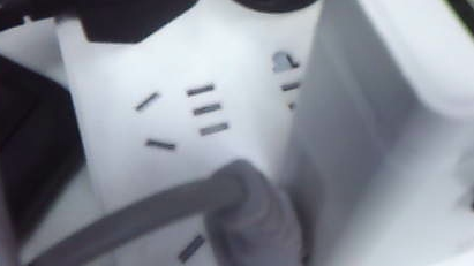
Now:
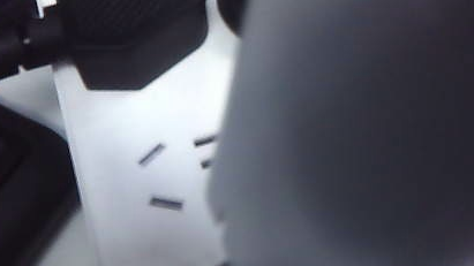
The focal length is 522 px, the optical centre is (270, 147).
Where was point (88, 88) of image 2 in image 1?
[89, 39]
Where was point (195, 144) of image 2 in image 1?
[187, 93]
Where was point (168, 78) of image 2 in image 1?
[165, 34]
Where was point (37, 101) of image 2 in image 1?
[41, 57]
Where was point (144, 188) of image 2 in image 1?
[141, 131]
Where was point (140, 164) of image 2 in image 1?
[137, 110]
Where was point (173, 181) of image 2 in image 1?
[168, 125]
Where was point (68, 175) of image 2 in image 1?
[71, 123]
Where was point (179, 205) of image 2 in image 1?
[172, 147]
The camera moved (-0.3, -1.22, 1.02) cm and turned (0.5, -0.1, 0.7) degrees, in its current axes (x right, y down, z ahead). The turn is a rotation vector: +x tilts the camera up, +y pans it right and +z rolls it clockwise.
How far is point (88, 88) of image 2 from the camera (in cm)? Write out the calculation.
In image 1: (89, 39)
Lens distortion: small
Without the rotation = (89, 39) rotated by (-0.5, 0.1, -0.7) degrees = (89, 46)
Disparity in y = 46 - 88 = -42 px
Pixels from centre = 46 - 147 = -101 px
Depth = (focal length * move down - pixels from centre * move ahead) / disparity = (522 * (-1.22) - (-101) * 1.02) / (-42) = (-636.84 - (-103.02)) / (-42) = -533.82 / (-42) = 12.7 cm
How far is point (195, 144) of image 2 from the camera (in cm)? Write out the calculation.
In image 1: (187, 93)
Lens distortion: small
Without the rotation = (187, 93) rotated by (-0.5, 0.1, -0.7) degrees = (187, 99)
Disparity in y = 99 - 144 = -45 px
Pixels from centre = 99 - 147 = -48 px
Depth = (focal length * move down - pixels from centre * move ahead) / disparity = (522 * (-1.22) - (-48) * 1.02) / (-45) = (-636.84 - (-48.96)) / (-45) = -587.88 / (-45) = 13.1 cm
